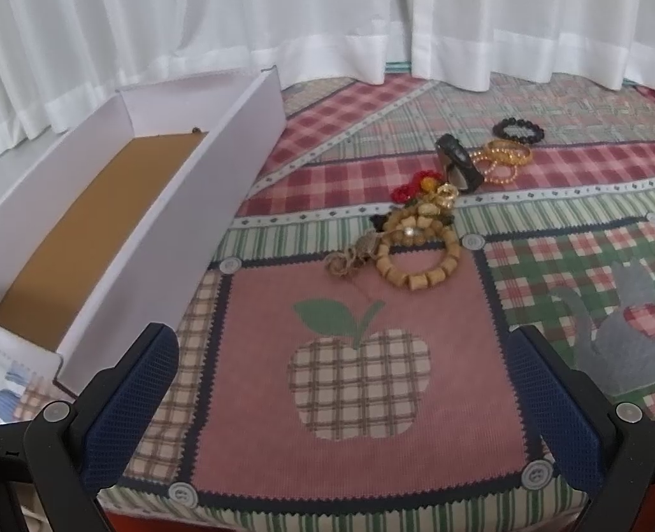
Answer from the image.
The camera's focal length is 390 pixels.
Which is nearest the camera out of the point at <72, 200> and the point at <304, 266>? point at <304, 266>
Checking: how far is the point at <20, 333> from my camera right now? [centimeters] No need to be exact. 35
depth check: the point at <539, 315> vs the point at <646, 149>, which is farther point at <646, 149>
